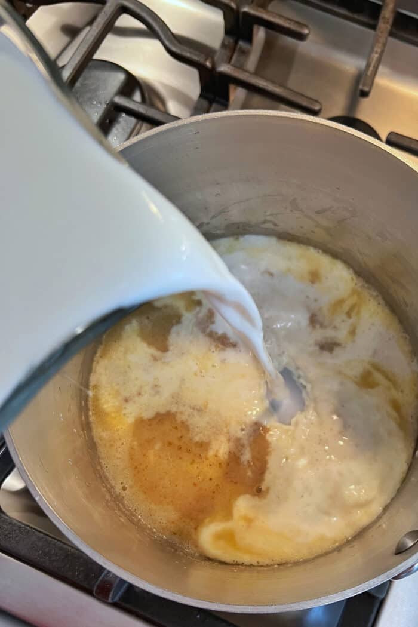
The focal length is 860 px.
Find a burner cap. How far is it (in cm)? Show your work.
Pixel: (356, 125)
Edges: (329, 117), (381, 138)
Span in the image = √((381 − 329)² + (138 − 117)²) = 56 px
Actual span ≈ 4.2 cm
Distance from the camera = focal length × actual span / span in the image = 860 × 4.2 / 56 = 64.5 cm
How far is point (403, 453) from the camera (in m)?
0.636
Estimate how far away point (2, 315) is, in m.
0.446
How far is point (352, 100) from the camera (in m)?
0.667
